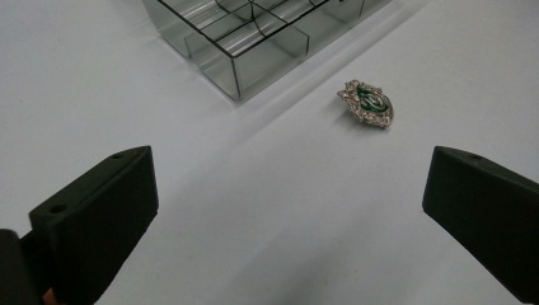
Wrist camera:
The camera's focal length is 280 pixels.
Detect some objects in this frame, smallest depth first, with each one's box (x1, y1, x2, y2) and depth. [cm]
1. silver green jeweled ring: [337, 80, 394, 128]; 17.2 cm
2. clear plastic organizer tray: [142, 0, 386, 100]; 21.4 cm

